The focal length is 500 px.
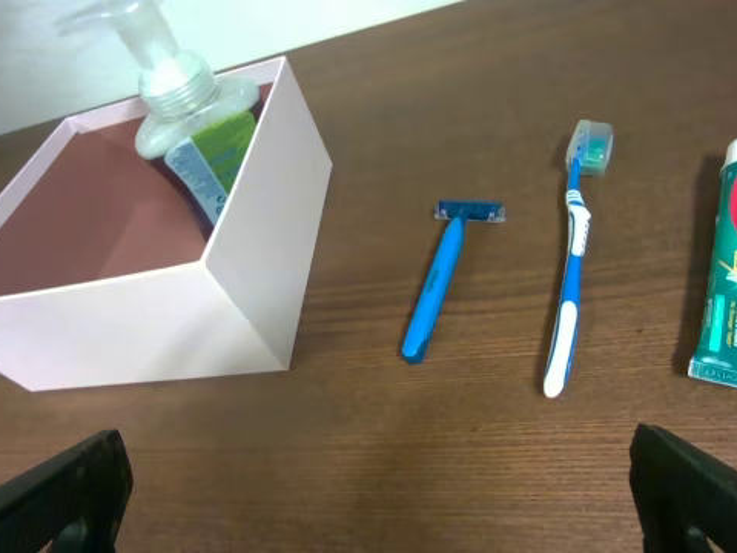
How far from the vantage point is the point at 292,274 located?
30.0cm

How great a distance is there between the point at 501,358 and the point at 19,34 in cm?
69.5

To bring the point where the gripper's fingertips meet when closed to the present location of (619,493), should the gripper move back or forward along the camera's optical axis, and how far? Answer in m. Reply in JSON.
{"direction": "forward", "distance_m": 0.098}

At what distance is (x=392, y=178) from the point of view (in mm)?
367

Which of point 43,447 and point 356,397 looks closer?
point 356,397

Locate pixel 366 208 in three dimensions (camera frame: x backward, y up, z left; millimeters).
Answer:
(-355, 49, 2)

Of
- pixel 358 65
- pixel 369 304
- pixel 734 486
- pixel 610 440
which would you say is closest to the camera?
pixel 734 486

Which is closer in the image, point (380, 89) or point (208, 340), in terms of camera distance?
point (208, 340)

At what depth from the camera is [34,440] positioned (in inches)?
12.02

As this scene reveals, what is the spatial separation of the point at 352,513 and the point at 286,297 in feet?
0.40

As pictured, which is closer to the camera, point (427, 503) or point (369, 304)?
point (427, 503)

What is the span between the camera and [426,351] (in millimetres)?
262

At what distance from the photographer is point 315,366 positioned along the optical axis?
277 millimetres

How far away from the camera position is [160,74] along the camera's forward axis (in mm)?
268

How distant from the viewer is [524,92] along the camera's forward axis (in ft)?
1.28

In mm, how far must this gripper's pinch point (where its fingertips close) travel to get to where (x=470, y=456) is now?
140

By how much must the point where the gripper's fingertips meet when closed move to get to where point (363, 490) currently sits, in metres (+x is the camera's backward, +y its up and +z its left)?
(-0.130, -0.062, 0.002)

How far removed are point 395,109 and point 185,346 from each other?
27.3 cm

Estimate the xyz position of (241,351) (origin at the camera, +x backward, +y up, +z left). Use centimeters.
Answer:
(-26.6, -4.0, 6.8)

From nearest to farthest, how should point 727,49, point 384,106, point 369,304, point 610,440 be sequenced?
1. point 610,440
2. point 369,304
3. point 727,49
4. point 384,106

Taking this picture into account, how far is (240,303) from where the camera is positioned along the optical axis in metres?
0.24

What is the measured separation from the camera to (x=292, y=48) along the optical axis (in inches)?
23.38

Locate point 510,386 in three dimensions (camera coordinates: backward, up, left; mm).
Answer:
(-236, -52, -67)

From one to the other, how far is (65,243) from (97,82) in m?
0.38

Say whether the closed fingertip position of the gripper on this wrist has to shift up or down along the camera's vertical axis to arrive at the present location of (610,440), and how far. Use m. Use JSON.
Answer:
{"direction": "down", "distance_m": 0.034}

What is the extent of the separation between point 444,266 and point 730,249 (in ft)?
0.44

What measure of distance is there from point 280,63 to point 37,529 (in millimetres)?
309
